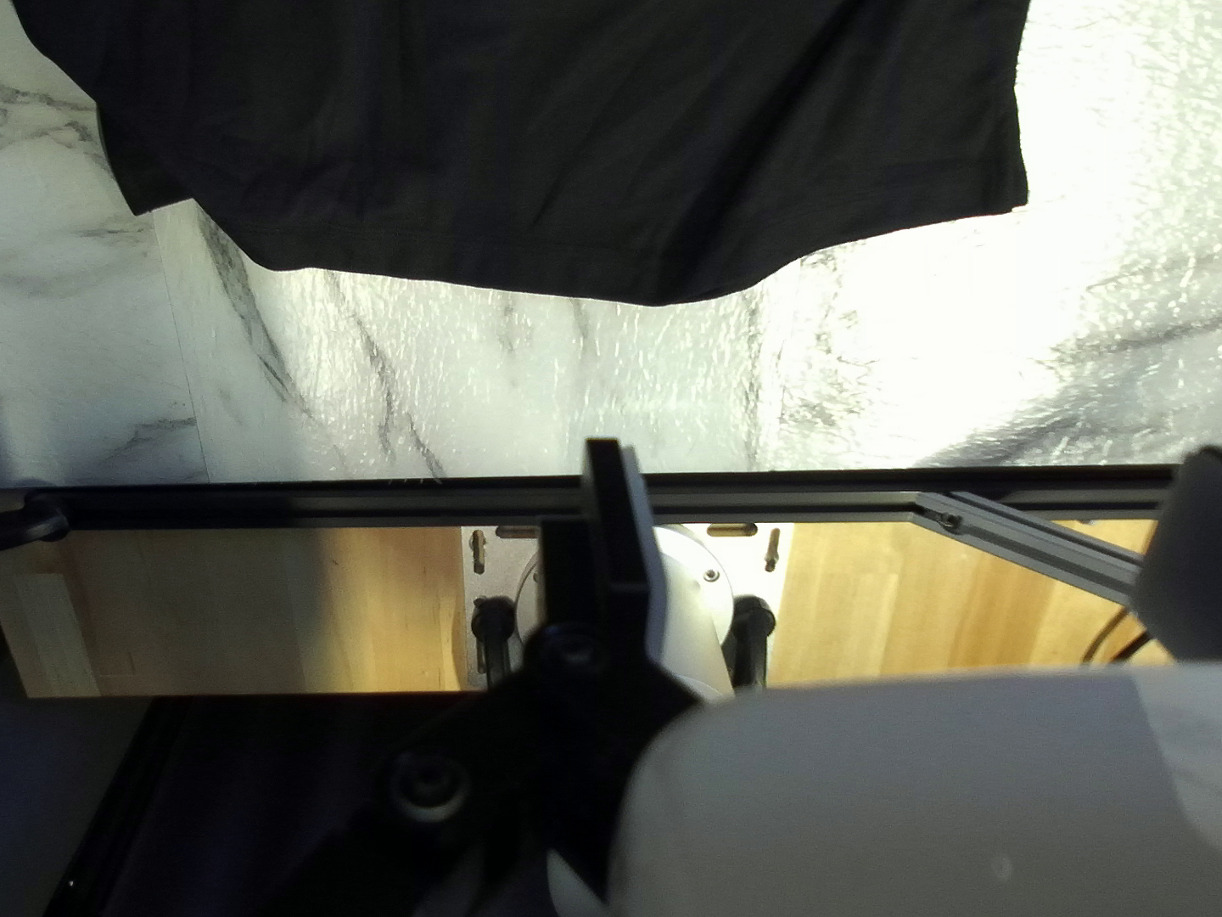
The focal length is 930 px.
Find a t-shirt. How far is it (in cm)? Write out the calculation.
Location: (572, 148)
Endpoints: (108, 152), (1020, 152)
Span in the image = 1020 − 108 = 912 px
True span ≈ 40.1 cm
Distance = focal length × true span / span in the image = 930 × 40.1 / 912 = 40.9 cm
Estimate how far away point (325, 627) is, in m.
0.569
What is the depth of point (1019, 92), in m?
0.405
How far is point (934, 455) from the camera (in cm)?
49.6
